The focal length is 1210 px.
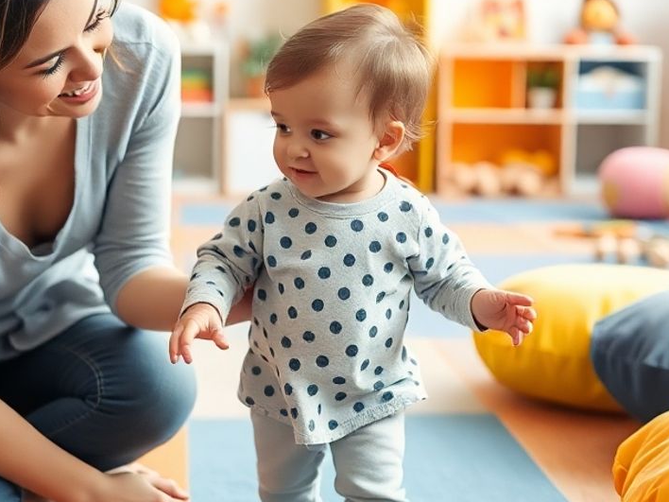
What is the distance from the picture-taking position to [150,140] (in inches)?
59.0

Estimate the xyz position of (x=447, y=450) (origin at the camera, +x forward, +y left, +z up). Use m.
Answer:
(1.86, -0.17, -0.30)

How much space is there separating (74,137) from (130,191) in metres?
0.10

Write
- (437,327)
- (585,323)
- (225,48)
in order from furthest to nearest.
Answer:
(225,48), (437,327), (585,323)

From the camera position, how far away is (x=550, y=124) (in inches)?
201

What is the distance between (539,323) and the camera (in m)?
1.97

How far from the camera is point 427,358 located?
2.40m

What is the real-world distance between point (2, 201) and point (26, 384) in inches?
11.3

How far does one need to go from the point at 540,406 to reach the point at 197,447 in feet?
1.98

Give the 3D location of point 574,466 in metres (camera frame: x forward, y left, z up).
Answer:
(1.79, -0.35, -0.31)

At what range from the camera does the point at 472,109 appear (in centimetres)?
515

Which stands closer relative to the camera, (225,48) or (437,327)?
(437,327)

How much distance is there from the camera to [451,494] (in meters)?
1.68

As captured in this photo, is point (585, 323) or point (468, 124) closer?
point (585, 323)

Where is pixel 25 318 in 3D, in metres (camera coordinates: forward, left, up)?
(1.57, 0.40, -0.09)

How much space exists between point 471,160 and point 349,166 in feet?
13.3

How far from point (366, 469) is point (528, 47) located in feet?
12.3

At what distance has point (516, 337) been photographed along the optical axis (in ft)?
4.01

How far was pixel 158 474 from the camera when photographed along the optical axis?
5.30 feet

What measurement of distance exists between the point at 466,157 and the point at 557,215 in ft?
3.06

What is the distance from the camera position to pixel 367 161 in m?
1.25

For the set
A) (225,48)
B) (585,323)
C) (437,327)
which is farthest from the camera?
(225,48)

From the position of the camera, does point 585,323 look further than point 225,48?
No
